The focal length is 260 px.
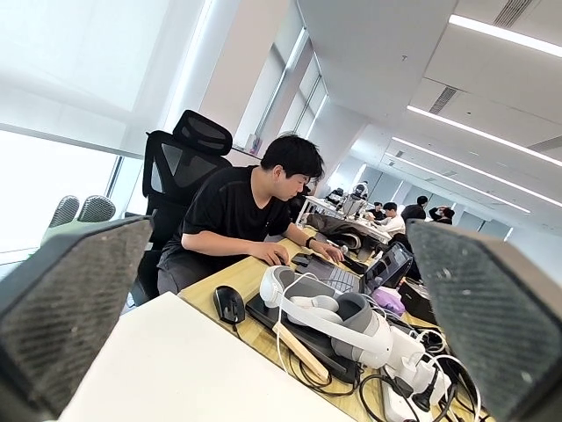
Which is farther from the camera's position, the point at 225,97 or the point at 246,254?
the point at 225,97

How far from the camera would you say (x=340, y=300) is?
0.669 metres

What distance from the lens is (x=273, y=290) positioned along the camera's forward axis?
56.4 cm

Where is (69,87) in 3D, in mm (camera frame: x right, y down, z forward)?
(-891, -552, 1129)

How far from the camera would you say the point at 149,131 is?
5.097 feet

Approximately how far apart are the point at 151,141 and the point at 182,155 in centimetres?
16.5

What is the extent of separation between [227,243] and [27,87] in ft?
3.185

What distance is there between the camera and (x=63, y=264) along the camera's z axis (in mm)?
54

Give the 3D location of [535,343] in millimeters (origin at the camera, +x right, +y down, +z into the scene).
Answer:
(45, 22, 46)

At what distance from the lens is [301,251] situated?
1276 mm

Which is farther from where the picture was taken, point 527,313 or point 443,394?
point 443,394

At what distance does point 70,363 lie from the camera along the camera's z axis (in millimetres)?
57

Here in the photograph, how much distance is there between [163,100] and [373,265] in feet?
4.674

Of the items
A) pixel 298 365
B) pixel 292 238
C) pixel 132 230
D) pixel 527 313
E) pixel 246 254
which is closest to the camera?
pixel 527 313

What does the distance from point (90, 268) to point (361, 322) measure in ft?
1.833

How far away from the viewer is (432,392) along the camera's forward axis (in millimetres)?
520

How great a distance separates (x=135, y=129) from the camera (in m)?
1.490

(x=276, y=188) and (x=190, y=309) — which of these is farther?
(x=276, y=188)

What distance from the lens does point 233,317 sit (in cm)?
54.0

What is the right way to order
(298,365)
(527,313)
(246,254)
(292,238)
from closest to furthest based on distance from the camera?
1. (527,313)
2. (298,365)
3. (246,254)
4. (292,238)

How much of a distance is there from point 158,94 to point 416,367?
5.455 ft

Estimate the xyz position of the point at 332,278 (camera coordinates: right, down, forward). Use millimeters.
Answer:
(216, 247, 1082)

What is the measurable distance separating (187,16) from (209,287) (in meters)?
1.419
